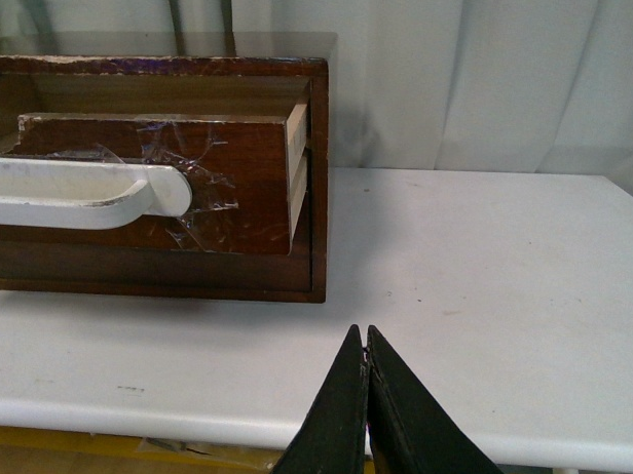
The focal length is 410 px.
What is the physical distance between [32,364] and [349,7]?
530 mm

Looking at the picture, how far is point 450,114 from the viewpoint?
602 millimetres

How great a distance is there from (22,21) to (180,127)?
563mm

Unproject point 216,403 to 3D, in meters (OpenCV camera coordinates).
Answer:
(-0.071, 0.119, 0.288)

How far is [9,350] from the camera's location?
1.094 ft

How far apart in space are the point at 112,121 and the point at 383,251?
1.059ft

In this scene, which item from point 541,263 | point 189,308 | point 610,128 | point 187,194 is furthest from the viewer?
point 610,128

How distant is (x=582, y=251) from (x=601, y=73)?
26.9 cm

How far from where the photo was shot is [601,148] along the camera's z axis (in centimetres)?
61.4

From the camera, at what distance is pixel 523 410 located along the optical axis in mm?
283

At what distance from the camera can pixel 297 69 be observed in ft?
0.91

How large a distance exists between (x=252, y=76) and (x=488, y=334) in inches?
11.08

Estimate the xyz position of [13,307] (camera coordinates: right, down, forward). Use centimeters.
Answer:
(-28.2, 6.6, 37.8)

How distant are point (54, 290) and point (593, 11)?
70.0 centimetres

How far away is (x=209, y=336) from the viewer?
346mm

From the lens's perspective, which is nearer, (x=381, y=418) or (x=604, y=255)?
(x=381, y=418)

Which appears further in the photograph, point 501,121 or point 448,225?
point 501,121

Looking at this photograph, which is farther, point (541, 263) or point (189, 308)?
point (541, 263)

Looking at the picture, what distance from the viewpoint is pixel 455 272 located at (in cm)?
42.8

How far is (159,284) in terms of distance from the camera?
0.38 m

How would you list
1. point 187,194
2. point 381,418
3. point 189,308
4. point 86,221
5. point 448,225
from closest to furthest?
point 381,418
point 86,221
point 187,194
point 189,308
point 448,225

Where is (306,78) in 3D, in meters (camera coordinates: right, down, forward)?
(-0.007, -0.108, 0.280)

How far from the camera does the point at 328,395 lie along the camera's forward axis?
0.07m
